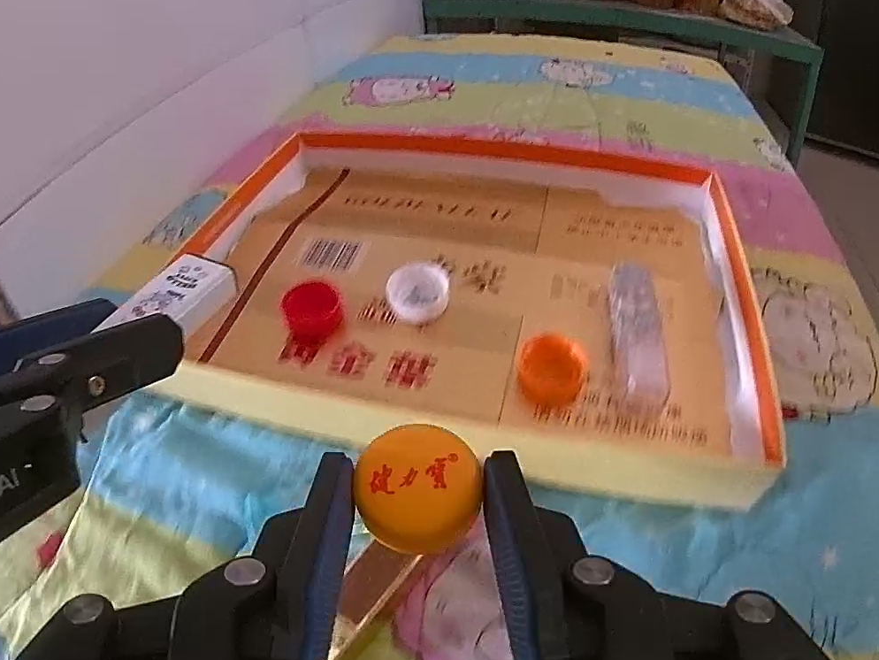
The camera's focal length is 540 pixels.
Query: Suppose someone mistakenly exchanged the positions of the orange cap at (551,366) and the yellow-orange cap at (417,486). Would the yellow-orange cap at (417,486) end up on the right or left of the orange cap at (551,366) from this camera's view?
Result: right
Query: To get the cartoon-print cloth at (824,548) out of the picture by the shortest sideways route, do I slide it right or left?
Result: right
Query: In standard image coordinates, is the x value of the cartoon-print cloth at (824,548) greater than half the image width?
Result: yes
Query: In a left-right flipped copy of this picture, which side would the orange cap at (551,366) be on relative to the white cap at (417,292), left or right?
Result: left
